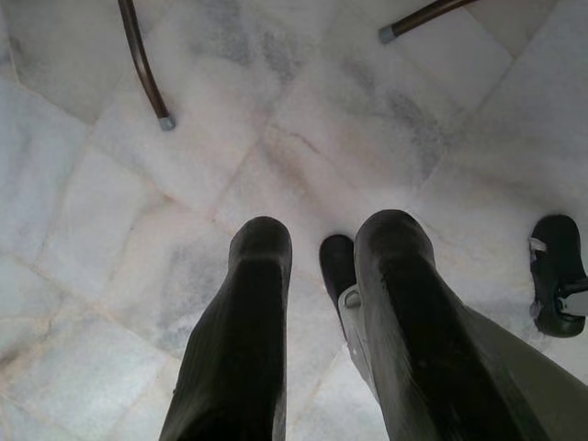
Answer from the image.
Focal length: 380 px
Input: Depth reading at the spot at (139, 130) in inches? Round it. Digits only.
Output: 25
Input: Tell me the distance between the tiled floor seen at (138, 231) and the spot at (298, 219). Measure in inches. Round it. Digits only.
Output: 11
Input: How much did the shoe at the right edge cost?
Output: Can't tell from the photo.
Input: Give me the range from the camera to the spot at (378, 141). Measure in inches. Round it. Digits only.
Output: 24
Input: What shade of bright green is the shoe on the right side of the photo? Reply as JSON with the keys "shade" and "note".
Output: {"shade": null, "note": "The shoe on the right is not green; it is mostly black."}
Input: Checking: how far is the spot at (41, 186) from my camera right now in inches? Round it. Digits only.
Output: 26
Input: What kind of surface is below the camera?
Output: It is a floor of pale, marble-like tiles with grey and pinkish patches.
